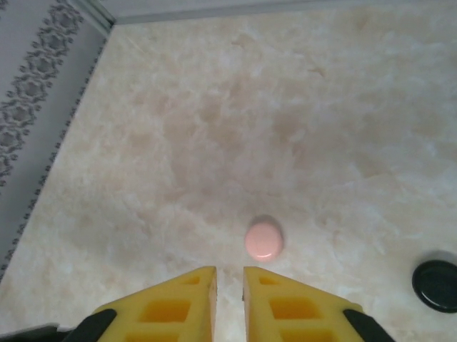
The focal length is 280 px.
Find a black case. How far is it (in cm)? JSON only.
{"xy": [435, 286], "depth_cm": 27.3}
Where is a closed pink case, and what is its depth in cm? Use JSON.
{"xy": [263, 240], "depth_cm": 35.4}
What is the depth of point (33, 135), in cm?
62.7
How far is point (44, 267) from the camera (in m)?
0.522
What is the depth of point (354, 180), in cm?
34.9
